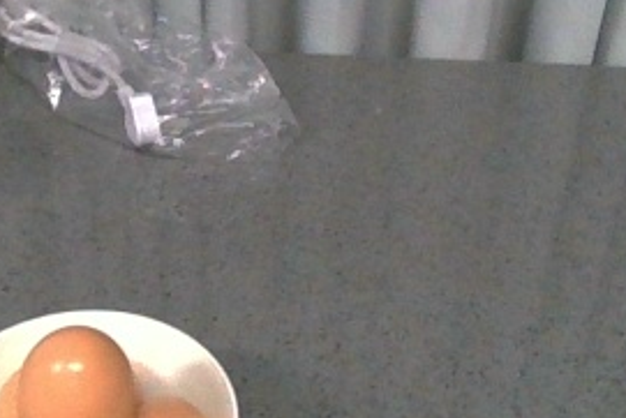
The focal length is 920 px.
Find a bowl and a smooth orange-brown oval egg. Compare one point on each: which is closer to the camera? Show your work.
Bowl: at (176, 368), depth: about 38.1 cm
Smooth orange-brown oval egg: at (77, 391), depth: about 31.7 cm
Depths: 31.7 < 38.1
Closer: smooth orange-brown oval egg
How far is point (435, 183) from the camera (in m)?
0.573
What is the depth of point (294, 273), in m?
0.491
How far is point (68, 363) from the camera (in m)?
0.319
